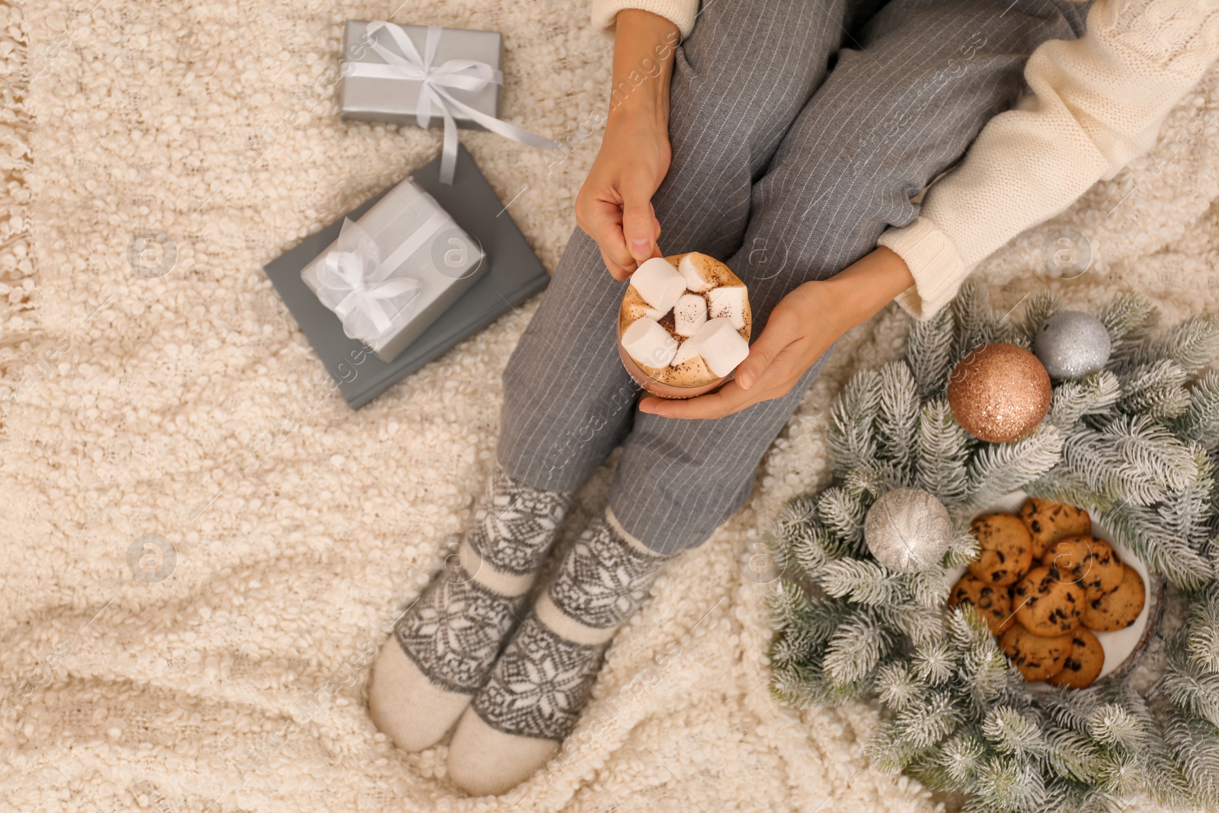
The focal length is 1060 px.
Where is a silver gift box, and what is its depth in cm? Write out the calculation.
Location: (418, 264)
Edge pixels: (359, 339), (443, 209)
Span in pixels = sqrt((443 - 359)^2 + (339 - 209)^2) = 155 px
Actual span ≈ 15.9 cm
Distance from the camera = focal length * actual span / span in pixels = 1060 * 15.9 / 155 = 108.7 cm
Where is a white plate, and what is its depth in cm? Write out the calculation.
Location: (1108, 640)
Edge pixels: (1003, 499), (1143, 638)
Span in pixels = sqrt((1143 - 1003)^2 + (638 - 499)^2) = 197 px
Actual span ≈ 19.0 cm
Distance from the camera = focal length * actual span / span in pixels = 1060 * 19.0 / 197 = 102.2 cm
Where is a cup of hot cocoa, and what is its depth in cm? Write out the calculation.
Location: (684, 324)
Edge pixels: (663, 398), (704, 254)
Span in pixels = sqrt((704 - 663)^2 + (398 - 254)^2) = 150 px
Actual span ≈ 11.2 cm
Distance from the camera = focal length * actual span / span in pixels = 1060 * 11.2 / 150 = 79.1 cm
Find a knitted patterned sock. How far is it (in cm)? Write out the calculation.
Location: (463, 615)
Edge pixels: (393, 739), (539, 490)
Span in pixels = sqrt((539 - 393)^2 + (739 - 490)^2) = 289 px
Actual span ≈ 29.6 cm
Distance from the camera = focal length * actual span / span in pixels = 1060 * 29.6 / 289 = 108.6 cm
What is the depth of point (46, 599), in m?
1.11
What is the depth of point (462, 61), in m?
1.14
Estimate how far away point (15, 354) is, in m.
1.12
